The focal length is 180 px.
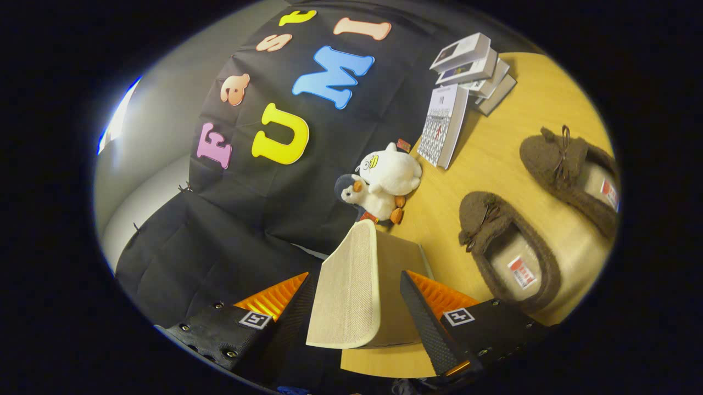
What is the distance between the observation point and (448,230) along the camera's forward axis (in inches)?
13.10

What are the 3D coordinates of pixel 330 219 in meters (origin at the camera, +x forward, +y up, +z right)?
(0.993, -0.094, -0.143)

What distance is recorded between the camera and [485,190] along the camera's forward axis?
0.883ft

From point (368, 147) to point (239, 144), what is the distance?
71.3cm

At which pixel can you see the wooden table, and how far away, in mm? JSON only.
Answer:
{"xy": [494, 159], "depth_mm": 261}

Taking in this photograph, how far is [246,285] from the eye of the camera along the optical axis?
66.6 centimetres

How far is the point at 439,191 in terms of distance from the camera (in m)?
0.409

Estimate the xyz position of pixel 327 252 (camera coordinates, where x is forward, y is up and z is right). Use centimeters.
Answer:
(111.9, -35.8, -18.8)

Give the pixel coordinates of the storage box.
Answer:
[403, 264]

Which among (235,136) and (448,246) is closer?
(448,246)

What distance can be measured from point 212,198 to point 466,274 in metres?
1.373

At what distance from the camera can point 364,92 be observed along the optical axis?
65.7 cm

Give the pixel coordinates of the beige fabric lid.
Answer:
(351, 286)

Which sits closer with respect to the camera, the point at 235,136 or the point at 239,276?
the point at 239,276

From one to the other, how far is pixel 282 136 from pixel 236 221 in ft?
2.125

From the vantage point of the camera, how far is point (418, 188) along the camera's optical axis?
50.9 cm

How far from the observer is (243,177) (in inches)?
35.15

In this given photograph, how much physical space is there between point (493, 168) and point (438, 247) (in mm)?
218

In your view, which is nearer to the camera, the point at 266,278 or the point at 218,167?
the point at 266,278

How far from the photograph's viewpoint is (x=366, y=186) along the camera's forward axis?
1.755 feet
